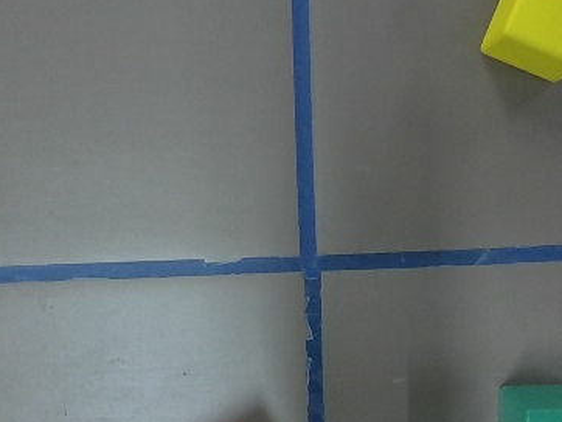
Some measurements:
Measured from the camera, the spot at pixel (527,351) is 42.9 cm away.
Between the spot at pixel (527,351) and the spot at pixel (284,394), the distance is 15.0 cm.
In camera coordinates, the spot at pixel (292,36) has a depth of 42.1 cm.
In this image, the depth of the spot at pixel (193,101) is roughly 42.3 cm.
In camera coordinates, the spot at pixel (284,394) has a depth of 43.2 cm.
The camera is separated from the spot at pixel (323,11) by 42.0 cm.
Along the camera's viewing axis, the spot at pixel (230,323) is 43.0 cm out.
